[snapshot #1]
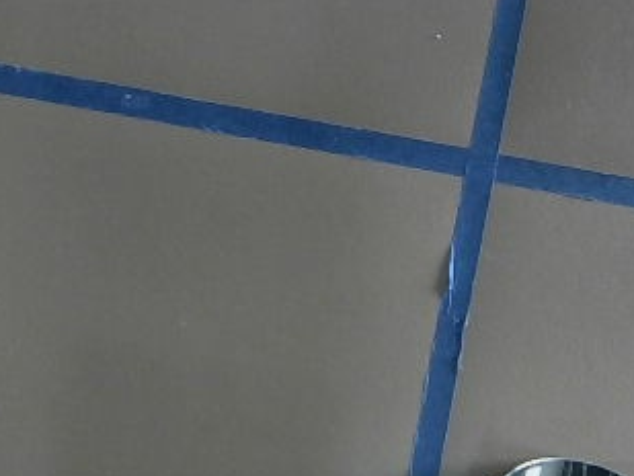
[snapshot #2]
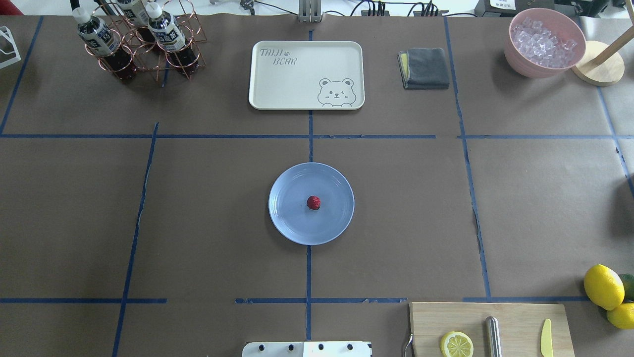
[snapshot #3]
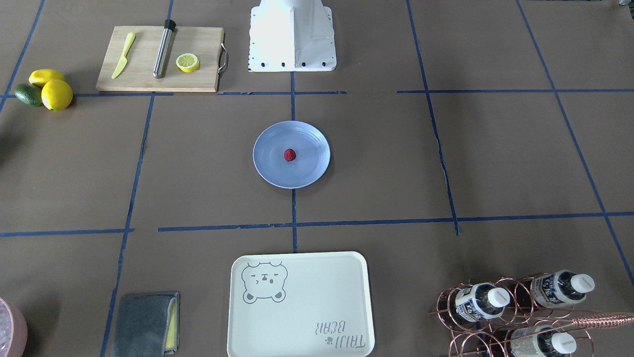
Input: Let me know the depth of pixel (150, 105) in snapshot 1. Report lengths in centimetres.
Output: 33.1
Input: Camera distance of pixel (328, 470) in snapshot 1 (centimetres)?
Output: 32.6
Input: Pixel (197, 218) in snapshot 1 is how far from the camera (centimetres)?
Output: 33.0
